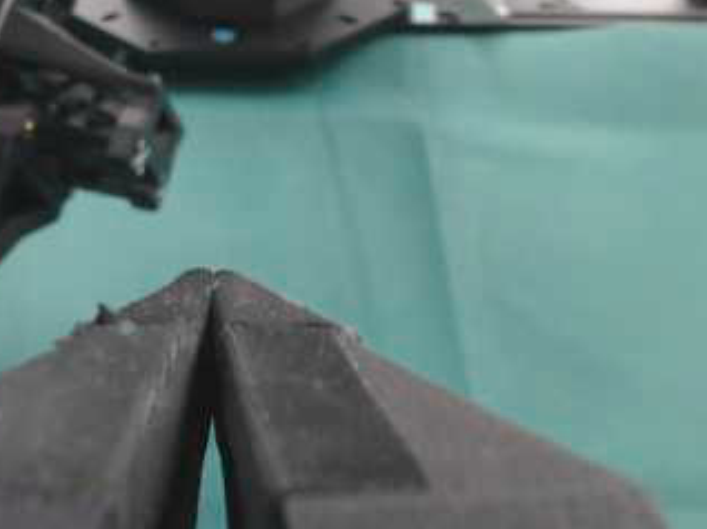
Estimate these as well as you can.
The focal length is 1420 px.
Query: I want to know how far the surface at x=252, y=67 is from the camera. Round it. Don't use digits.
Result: sixty-seven centimetres
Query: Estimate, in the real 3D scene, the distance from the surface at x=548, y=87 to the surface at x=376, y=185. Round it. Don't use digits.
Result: twelve centimetres
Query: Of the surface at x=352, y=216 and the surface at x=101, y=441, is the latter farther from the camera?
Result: no
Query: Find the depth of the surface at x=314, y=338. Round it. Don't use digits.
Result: ten centimetres
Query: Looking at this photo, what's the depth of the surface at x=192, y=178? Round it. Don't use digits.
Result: sixty-one centimetres
